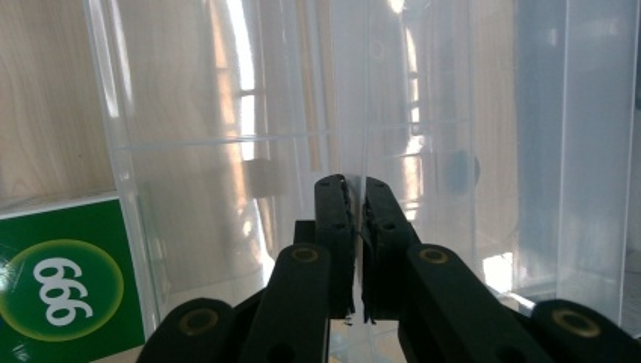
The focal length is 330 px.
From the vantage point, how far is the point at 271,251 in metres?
0.259

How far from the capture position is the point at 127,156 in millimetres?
236

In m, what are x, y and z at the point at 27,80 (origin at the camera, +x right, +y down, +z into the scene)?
(-0.192, -0.066, 0.215)

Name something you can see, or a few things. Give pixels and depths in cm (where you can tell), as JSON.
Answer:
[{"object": "raised lid", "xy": [422, 97]}, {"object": "green pack", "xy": [64, 285], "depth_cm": 16.8}]

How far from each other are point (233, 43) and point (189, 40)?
0.031m

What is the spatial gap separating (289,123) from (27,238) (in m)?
0.169

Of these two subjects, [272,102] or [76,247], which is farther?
[272,102]

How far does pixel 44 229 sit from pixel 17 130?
10.1cm

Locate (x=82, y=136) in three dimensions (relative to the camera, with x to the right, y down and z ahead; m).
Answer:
(-0.166, -0.031, 0.228)

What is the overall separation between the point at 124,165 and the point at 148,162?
0.054 ft

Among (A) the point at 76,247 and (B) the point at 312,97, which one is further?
(B) the point at 312,97

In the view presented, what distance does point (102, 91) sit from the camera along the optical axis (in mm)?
229

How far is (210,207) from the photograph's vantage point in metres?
0.249

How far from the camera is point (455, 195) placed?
289 millimetres

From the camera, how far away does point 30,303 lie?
0.163 m

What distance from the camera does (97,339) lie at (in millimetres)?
176

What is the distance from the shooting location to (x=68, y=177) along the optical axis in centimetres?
22.8
